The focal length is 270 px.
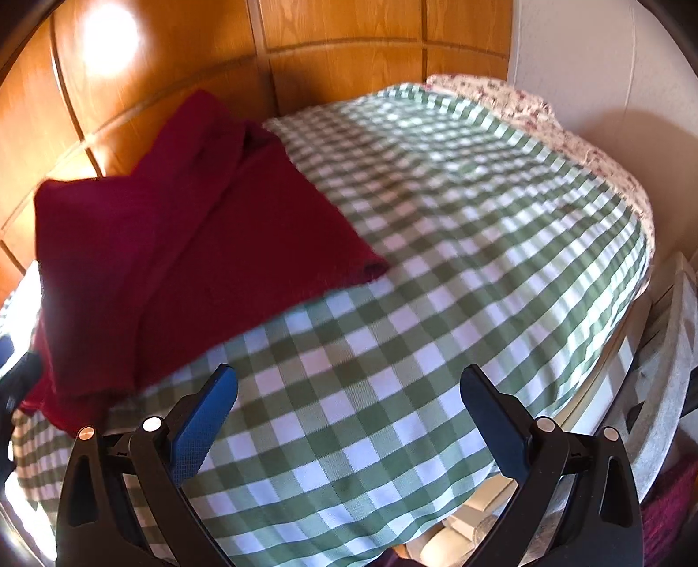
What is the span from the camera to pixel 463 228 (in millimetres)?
226

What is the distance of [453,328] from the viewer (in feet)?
0.55

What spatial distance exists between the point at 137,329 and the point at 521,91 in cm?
88.9

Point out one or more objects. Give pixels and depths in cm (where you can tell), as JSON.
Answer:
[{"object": "garment", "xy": [181, 245], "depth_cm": 20.7}, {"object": "white slatted chair", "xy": [662, 350]}, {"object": "bare checked cloth", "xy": [438, 245], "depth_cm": 21.1}, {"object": "floral cloth", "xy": [549, 115], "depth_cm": 47.6}]

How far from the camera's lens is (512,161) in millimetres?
321

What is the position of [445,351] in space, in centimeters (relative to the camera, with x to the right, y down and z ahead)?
(6.0, 4.2, 15.9)

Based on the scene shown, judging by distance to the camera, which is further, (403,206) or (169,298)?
(403,206)

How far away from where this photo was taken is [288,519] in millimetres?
104

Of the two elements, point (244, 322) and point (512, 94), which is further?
point (512, 94)

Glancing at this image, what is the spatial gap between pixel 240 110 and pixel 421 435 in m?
0.61

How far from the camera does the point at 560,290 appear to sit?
181 mm

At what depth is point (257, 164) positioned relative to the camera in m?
0.29

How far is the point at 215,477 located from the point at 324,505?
2.57 inches

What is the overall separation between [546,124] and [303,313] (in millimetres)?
728

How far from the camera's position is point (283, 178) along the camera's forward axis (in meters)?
0.27

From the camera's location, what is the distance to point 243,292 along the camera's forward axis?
17.8 centimetres

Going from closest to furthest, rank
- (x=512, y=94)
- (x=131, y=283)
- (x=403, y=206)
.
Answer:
(x=131, y=283), (x=403, y=206), (x=512, y=94)

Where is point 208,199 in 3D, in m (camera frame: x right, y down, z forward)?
(-0.144, -0.087, 0.245)
